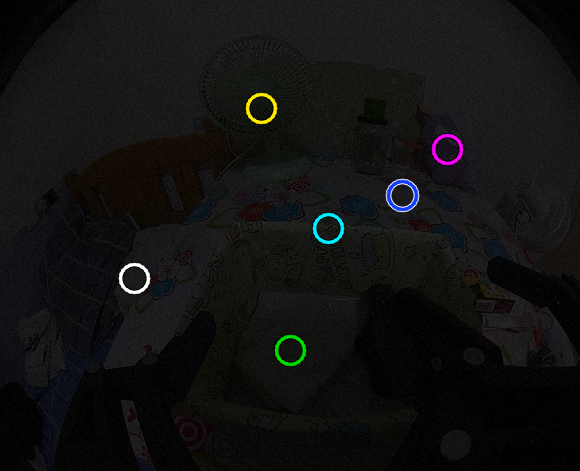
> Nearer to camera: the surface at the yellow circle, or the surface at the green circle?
The surface at the green circle.
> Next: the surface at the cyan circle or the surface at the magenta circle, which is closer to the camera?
The surface at the cyan circle.
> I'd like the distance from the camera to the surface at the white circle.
403 millimeters.
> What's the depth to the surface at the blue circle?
420 millimeters.
